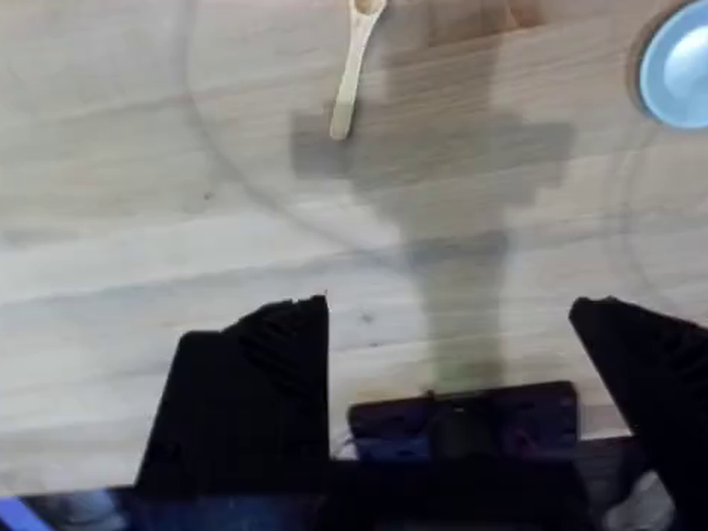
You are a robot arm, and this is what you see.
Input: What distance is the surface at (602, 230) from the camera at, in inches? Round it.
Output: It's roughly 16 in from the lens.
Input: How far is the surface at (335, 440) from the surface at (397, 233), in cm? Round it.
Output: It's about 22 cm.
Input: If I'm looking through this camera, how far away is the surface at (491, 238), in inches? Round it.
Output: 16 in or so.
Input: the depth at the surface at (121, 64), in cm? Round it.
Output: Close to 37 cm.
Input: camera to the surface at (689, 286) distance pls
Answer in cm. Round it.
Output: That's 43 cm.
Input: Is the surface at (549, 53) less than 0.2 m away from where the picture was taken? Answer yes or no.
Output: No.
